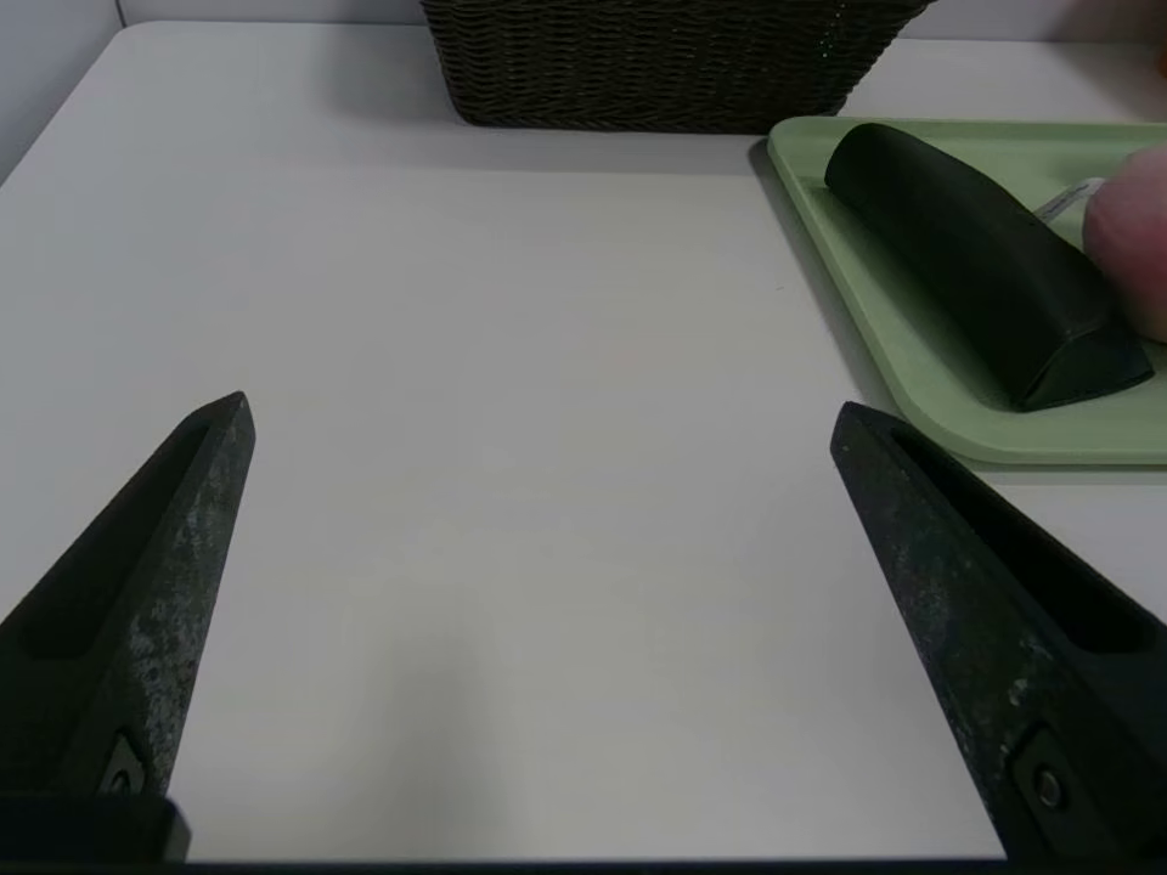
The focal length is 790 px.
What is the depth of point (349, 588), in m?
0.256
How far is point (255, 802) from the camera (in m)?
0.211
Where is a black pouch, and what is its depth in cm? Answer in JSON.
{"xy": [1025, 295], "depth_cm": 30.9}
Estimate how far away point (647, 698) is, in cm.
23.3
